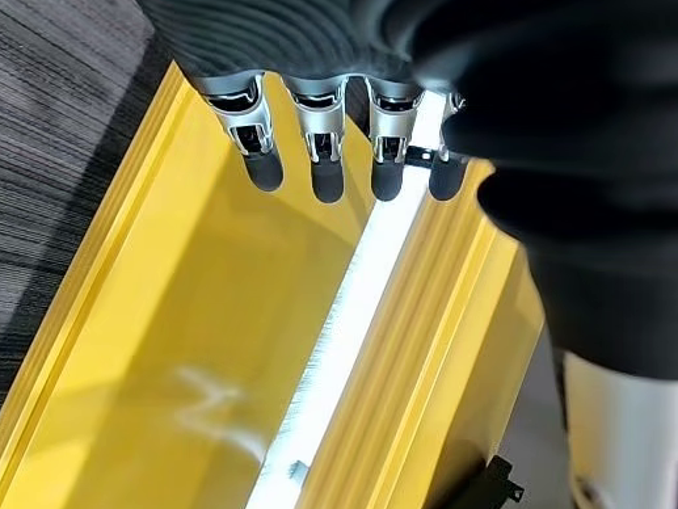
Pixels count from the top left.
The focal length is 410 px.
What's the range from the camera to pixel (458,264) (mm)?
207 millimeters
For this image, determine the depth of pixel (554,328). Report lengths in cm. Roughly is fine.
7 centimeters
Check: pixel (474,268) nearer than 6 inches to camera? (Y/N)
N
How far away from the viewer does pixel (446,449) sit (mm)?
268 millimeters
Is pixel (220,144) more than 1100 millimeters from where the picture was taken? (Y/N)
N
